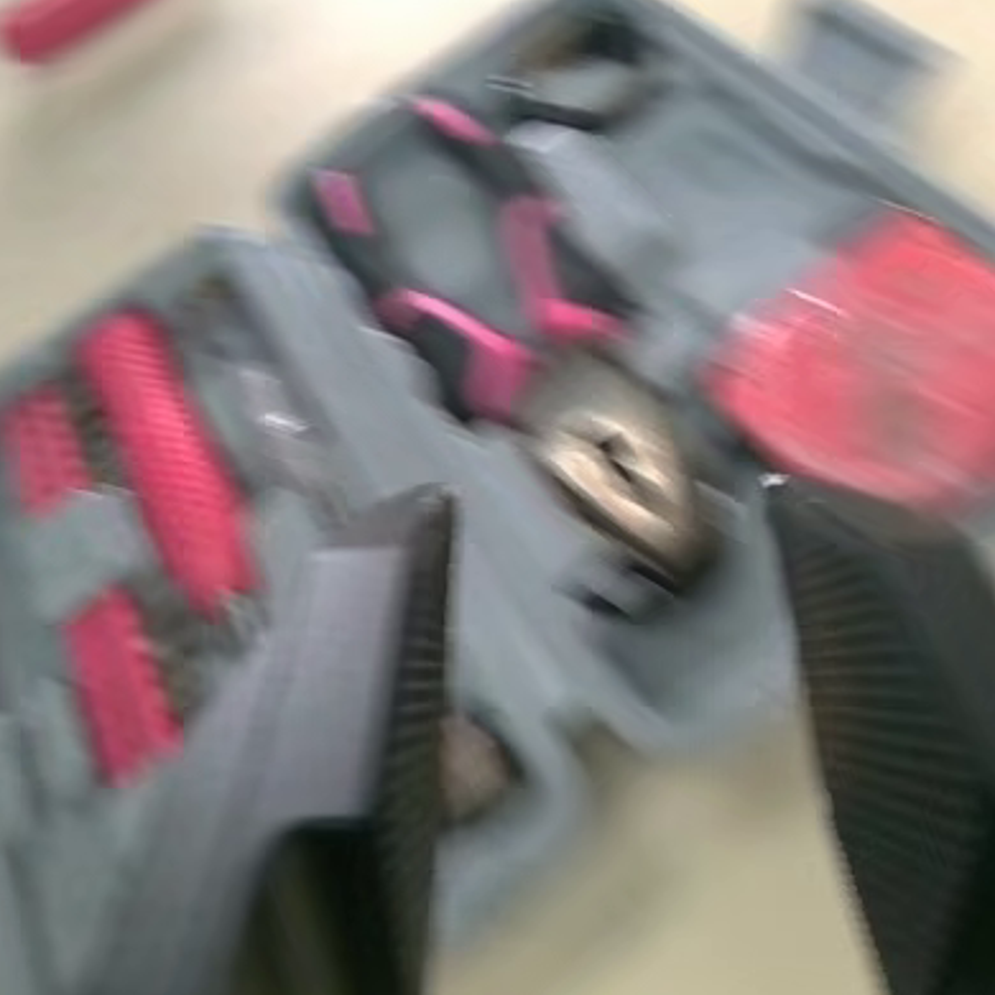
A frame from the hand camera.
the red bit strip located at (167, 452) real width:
23 mm.
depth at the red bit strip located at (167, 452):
242 mm.
